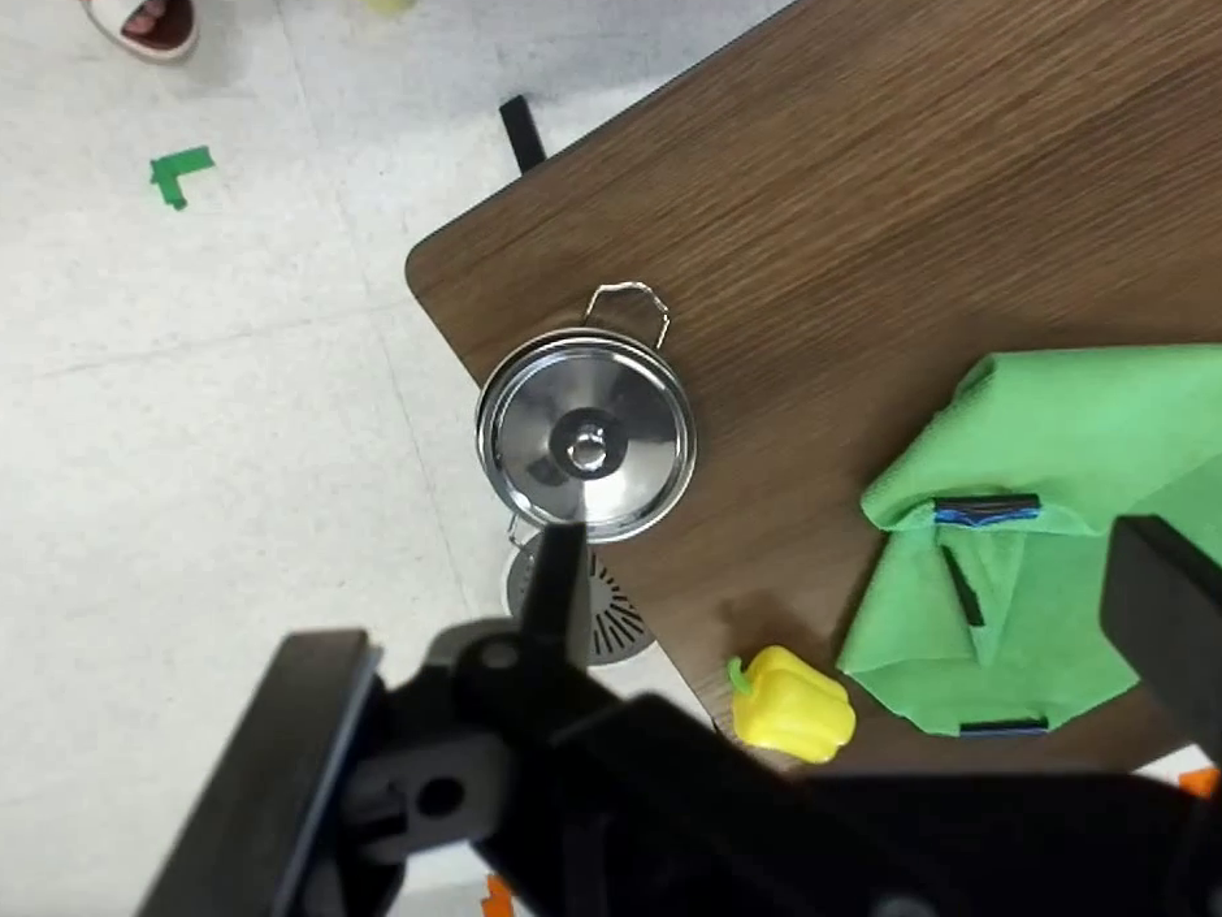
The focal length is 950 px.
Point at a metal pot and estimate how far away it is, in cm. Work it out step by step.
Location: (583, 407)
Opposite edges: (561, 329), (608, 541)
Apparent size = sqrt((608 - 561)^2 + (541 - 329)^2) = 217 px
True size: about 9.5 cm
Distance from the camera = focal length * true size / apparent size = 950 * 9.5 / 217 = 41.6 cm
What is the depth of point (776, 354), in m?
0.444
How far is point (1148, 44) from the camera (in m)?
0.397
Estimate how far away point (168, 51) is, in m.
0.930
